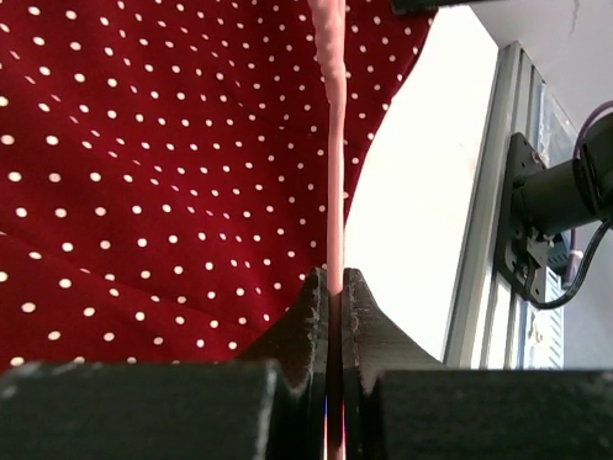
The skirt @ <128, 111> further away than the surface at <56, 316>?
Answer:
Yes
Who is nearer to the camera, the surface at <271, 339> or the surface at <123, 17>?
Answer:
The surface at <271, 339>
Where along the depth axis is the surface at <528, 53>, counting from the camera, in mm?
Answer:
~649 millimetres
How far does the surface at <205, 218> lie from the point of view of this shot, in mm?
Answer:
~198 millimetres
